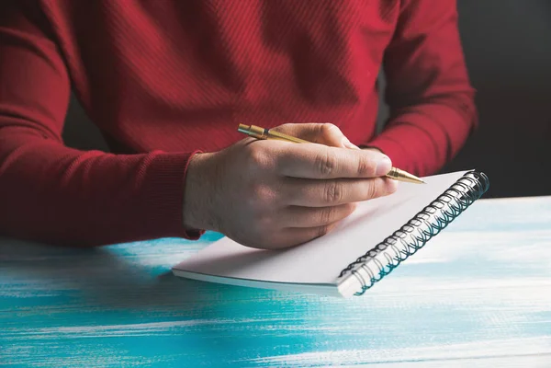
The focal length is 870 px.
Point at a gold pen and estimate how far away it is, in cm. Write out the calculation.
Position in the image: (285, 137)
Edges: (239, 124), (422, 181)
Apparent span = sqrt((422 - 239)**2 + (181 - 124)**2) = 192 px
True span ~ 13.2 cm
Distance = focal length * true span / apparent span = 870 * 13.2 / 192 = 59.8 cm
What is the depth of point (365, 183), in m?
0.58
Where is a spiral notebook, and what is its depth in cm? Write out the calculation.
Position in the image: (346, 243)
Edges: (175, 273), (487, 188)
Apparent span = sqrt((487 - 175)**2 + (273 - 188)**2) = 323 px
True span ~ 21.6 cm
Distance = focal length * true span / apparent span = 870 * 21.6 / 323 = 58.2 cm
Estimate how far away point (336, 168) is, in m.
0.56
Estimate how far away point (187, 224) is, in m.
0.64
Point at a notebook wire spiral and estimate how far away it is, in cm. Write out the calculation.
Position in the image: (413, 234)
Edges: (340, 291), (487, 177)
Apparent span = sqrt((487 - 340)**2 + (291 - 177)**2) = 186 px
True span ~ 12.0 cm
Distance = focal length * true span / apparent span = 870 * 12.0 / 186 = 56.1 cm
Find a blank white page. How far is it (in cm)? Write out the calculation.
Position in the image: (322, 248)
Edges: (174, 268), (463, 174)
Apparent span = sqrt((463 - 174)**2 + (268 - 174)**2) = 304 px
True span ~ 20.8 cm
Distance = focal length * true span / apparent span = 870 * 20.8 / 304 = 59.5 cm
